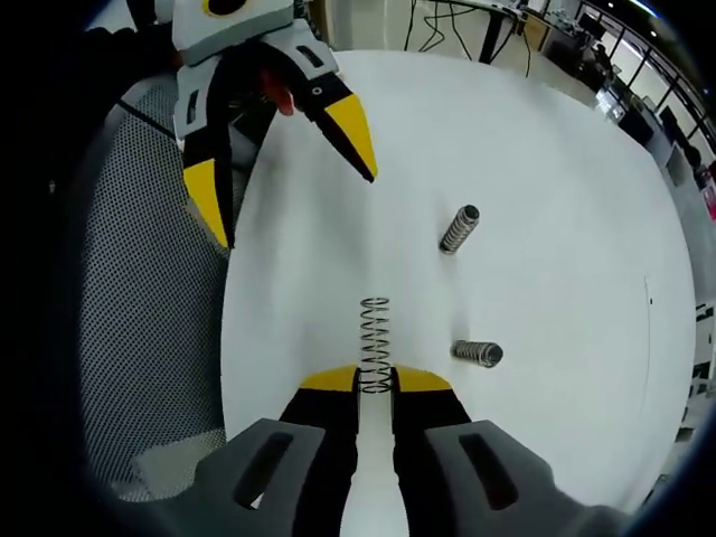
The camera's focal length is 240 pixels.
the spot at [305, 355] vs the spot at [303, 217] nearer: spot at [305, 355]
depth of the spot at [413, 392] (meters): 0.08
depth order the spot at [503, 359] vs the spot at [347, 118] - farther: spot at [503, 359]
